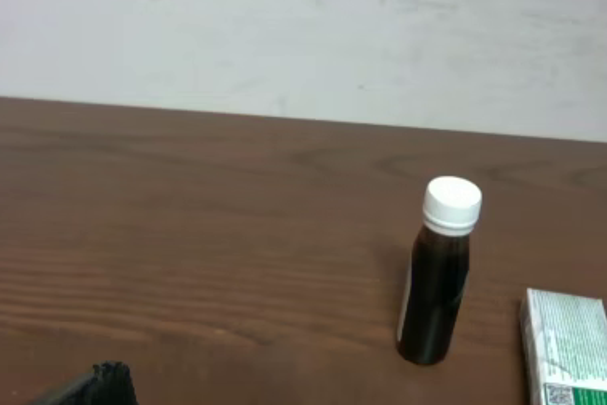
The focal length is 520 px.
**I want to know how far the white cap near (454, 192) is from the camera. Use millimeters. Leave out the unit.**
271

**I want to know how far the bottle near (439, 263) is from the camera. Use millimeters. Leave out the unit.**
281

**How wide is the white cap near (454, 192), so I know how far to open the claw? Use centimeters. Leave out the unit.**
3

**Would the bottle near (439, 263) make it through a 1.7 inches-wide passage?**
Yes.

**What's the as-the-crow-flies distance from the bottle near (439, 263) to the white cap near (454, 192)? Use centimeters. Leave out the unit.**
4

